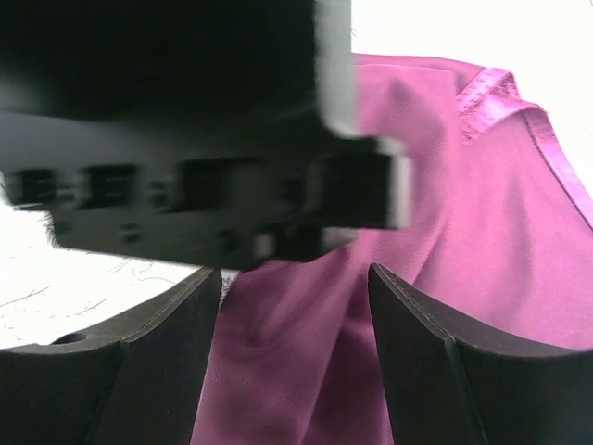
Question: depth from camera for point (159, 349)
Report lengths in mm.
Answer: 85 mm

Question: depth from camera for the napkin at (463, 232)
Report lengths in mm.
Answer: 164 mm

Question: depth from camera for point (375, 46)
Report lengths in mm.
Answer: 163 mm

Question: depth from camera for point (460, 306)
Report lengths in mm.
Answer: 165 mm

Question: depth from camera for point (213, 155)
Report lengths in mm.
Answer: 42 mm

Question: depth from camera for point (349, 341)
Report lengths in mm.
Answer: 166 mm

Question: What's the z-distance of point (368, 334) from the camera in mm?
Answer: 165 mm

